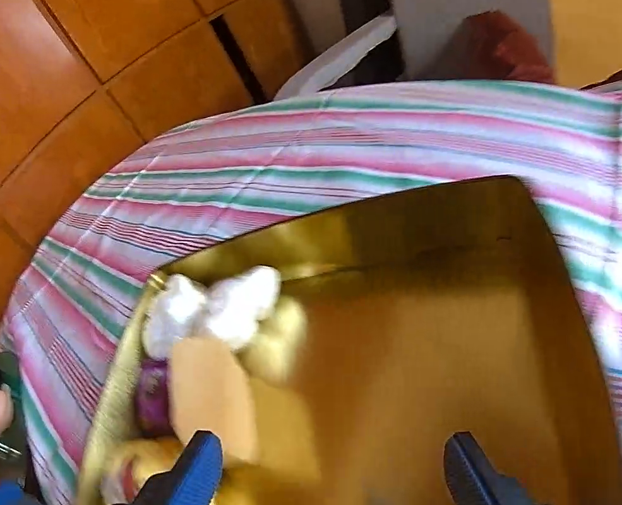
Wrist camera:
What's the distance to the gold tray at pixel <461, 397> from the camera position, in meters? Approximately 0.171 meters.
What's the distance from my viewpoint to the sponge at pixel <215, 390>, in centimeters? Approximately 19.0 centimeters.
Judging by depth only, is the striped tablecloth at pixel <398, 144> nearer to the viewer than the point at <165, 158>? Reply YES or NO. YES.
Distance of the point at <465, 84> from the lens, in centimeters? Approximately 37.6 centimeters.
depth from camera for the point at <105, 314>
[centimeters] Approximately 35.3 centimeters.
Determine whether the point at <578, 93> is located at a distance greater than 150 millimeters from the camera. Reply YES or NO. YES.
